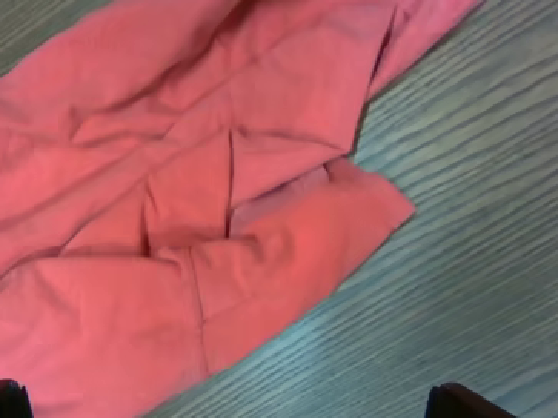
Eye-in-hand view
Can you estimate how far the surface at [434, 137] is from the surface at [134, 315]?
22.4 centimetres
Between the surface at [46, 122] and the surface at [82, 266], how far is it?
10.8 centimetres
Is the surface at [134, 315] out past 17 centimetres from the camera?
yes
